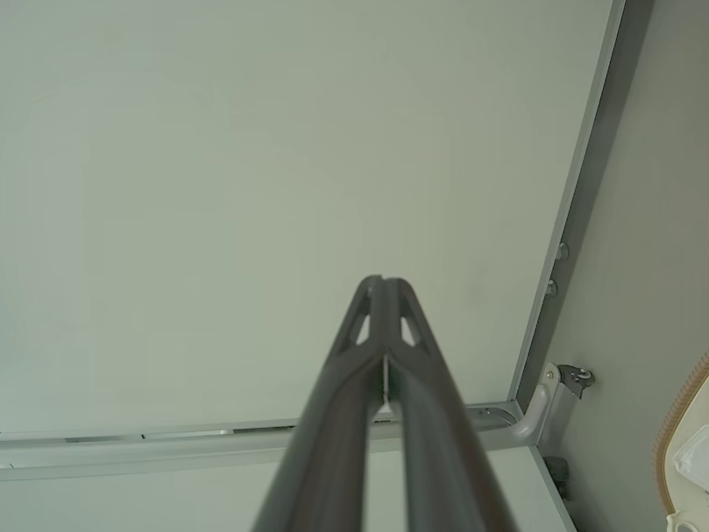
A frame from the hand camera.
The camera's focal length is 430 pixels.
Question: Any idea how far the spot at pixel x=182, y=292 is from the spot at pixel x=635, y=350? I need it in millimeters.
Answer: Around 773mm, point to point.

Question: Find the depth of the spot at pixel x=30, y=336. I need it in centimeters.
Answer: The depth is 80.7cm.

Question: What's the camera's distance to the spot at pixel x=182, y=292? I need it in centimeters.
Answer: Somewhere near 77.9cm.

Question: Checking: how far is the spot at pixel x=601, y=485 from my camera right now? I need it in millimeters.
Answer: Around 778mm.

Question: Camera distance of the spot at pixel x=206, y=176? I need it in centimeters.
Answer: 67.5cm, roughly.

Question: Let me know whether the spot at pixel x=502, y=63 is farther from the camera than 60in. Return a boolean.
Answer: false

